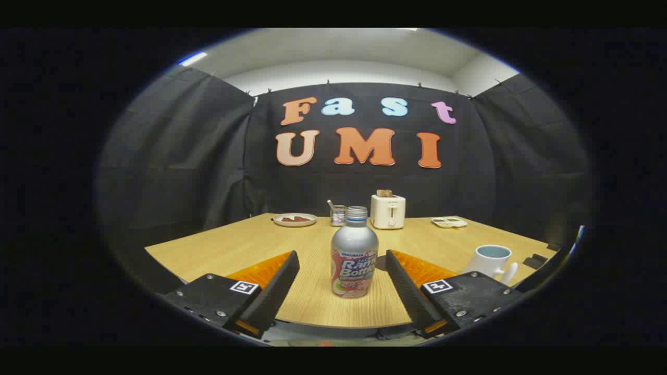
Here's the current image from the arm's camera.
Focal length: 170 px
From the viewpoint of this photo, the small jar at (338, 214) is 69.0 cm away.
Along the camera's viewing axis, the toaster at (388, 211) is 62.3 cm out.
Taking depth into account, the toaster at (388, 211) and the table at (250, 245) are 49.6 cm apart.
